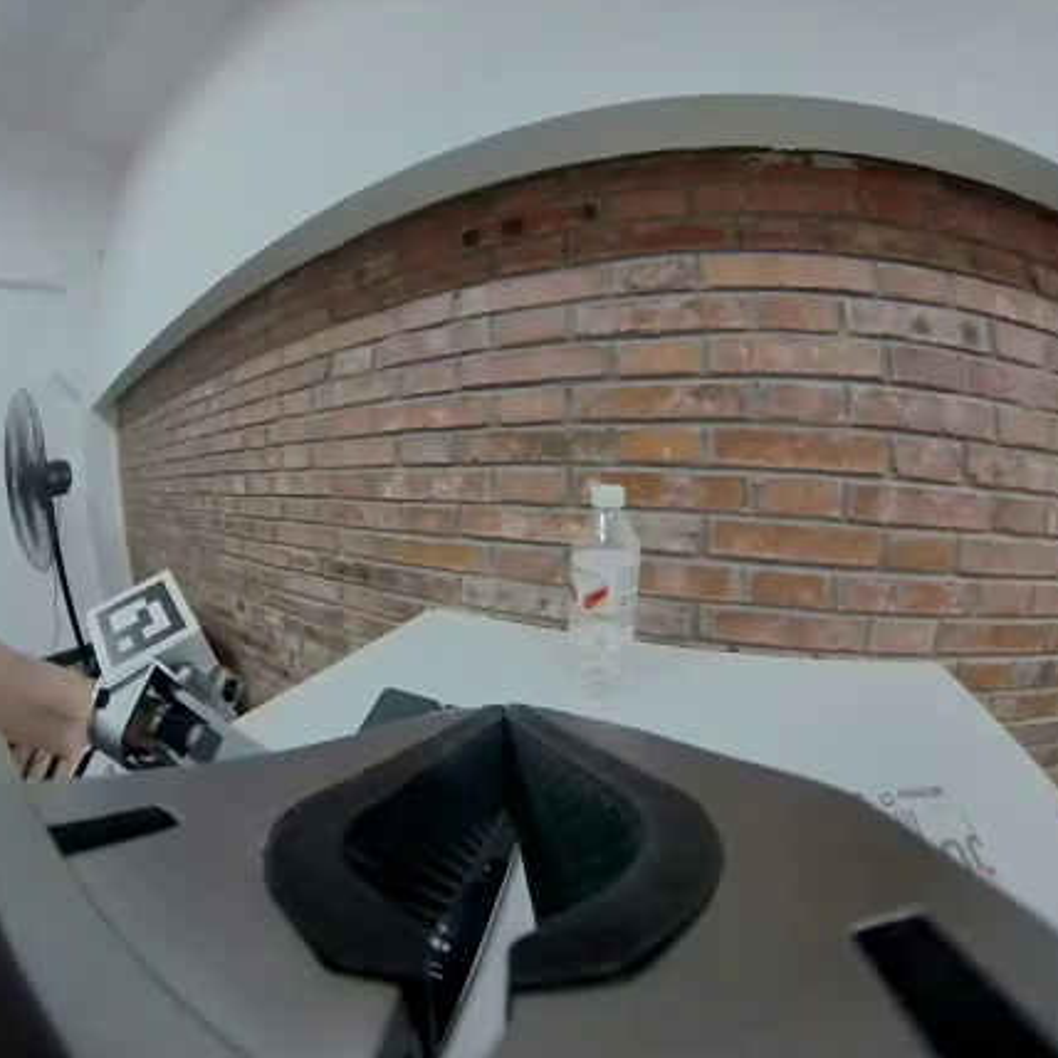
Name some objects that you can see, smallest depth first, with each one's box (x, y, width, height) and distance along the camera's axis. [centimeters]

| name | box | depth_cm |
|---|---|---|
| dark flat object | [358, 687, 87, 45] | 22.5 |
| clear plastic bottle | [569, 485, 71, 212] | 35.2 |

